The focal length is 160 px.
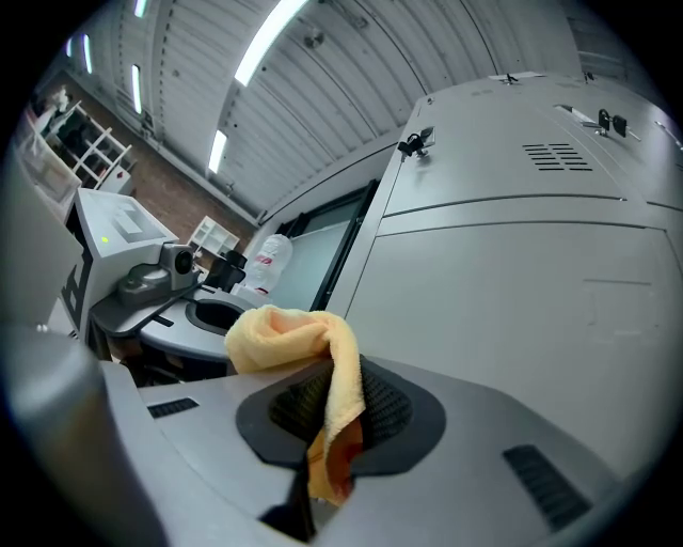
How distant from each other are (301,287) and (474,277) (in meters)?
1.986

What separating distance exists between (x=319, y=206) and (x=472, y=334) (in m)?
3.329

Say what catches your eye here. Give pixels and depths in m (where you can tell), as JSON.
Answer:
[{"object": "cloth", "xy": [303, 338], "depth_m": 0.099}, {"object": "lockers", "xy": [511, 267]}]

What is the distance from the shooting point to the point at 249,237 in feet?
14.611

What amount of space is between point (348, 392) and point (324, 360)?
0.082 feet

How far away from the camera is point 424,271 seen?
0.393 feet

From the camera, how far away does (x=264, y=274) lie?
4.317 ft

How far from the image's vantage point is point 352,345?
0.101 m

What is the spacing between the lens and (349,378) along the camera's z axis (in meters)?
0.089

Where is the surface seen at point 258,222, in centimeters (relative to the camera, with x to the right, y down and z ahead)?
(-266.5, -157.7, 457.0)

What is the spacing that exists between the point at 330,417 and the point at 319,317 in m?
0.063

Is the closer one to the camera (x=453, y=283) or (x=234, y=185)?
(x=453, y=283)

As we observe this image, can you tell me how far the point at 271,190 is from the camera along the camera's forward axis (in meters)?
3.543

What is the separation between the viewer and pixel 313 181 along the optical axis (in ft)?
8.958

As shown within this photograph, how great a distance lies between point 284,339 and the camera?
3.73 inches

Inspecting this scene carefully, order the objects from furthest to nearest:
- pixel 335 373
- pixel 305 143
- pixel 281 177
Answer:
pixel 281 177
pixel 305 143
pixel 335 373

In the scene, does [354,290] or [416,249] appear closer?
[416,249]

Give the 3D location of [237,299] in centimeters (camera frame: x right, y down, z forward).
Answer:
(-10.1, 2.5, 13.6)
